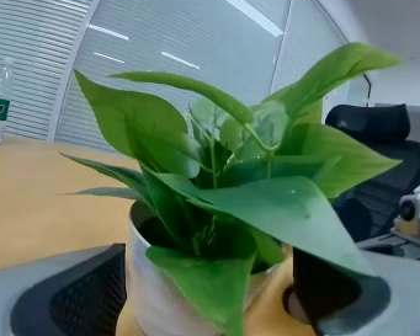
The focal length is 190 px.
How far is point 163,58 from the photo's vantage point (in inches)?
31.56

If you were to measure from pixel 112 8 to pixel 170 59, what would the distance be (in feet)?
1.227

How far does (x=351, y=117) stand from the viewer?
65.1 centimetres

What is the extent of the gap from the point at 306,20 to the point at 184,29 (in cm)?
111.2

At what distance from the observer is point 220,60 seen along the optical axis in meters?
0.939

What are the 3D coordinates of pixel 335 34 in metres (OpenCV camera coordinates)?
(1.272, -1.331, 1.390)

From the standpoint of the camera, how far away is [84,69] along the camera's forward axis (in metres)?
0.657

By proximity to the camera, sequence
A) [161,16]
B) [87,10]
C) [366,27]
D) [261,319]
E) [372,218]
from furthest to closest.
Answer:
[366,27] > [161,16] > [87,10] > [372,218] > [261,319]

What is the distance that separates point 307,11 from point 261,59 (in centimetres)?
78.7

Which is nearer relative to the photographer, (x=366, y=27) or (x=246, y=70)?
(x=246, y=70)

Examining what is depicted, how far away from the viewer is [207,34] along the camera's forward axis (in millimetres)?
862

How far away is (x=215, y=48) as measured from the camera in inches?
35.64

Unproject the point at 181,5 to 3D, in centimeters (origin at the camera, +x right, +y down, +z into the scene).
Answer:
(-15.1, -83.3, 75.4)

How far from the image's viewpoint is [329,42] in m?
1.353

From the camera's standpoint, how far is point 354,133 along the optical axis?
0.632 metres

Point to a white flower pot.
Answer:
(166,306)

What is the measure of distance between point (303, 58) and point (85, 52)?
1.458 metres

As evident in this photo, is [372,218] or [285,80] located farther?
[285,80]
